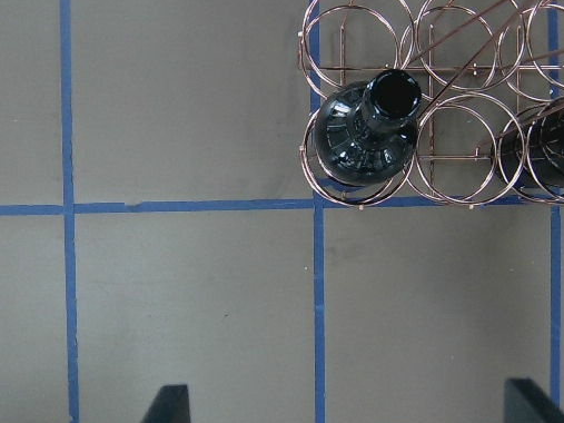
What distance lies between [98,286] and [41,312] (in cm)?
6.1

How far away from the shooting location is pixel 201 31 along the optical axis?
0.502 meters

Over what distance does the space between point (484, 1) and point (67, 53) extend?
41.3cm

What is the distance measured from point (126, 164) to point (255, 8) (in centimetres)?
19.8

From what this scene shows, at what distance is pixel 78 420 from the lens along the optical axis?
52.6 centimetres

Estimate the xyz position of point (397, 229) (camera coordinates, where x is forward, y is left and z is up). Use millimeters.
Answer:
(506, -115, -18)

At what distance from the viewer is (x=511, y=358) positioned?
20.06 inches

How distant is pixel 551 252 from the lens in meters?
0.503

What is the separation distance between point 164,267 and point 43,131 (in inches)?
6.94

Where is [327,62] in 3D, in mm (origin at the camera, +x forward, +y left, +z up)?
(501, -45, 146)

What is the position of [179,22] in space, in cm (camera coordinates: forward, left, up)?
(50.2, 10.0, 18.4)

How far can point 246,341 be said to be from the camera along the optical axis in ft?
1.696

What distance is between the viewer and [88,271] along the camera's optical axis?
0.518 meters

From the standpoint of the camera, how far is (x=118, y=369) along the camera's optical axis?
0.522 meters

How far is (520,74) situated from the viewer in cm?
49.7

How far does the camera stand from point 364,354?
514 mm

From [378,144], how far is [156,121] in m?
0.265

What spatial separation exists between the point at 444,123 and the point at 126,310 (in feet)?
1.198
